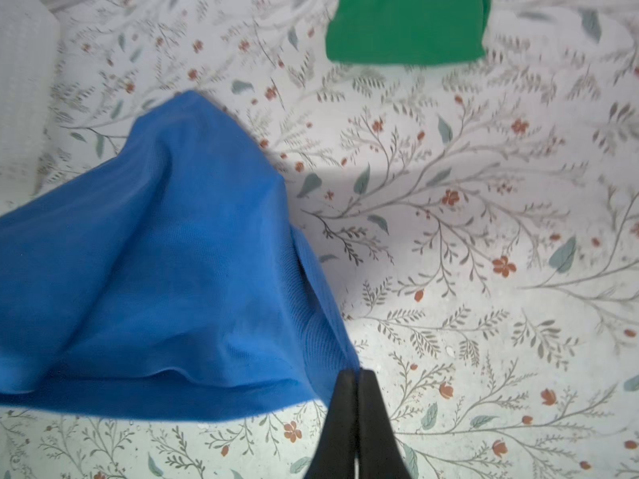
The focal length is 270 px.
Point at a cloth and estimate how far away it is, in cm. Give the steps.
Position in the image: (404, 32)
Edges: (327, 32), (483, 32)
Span in the image = 483 - 327 = 156 px
Real span ≈ 15.2 cm
Depth = focal length · real span / span in the image = 270 · 15.2 / 156 = 26.3 cm
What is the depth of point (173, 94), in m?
0.362
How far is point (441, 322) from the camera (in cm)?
24.8
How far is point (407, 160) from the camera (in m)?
0.277
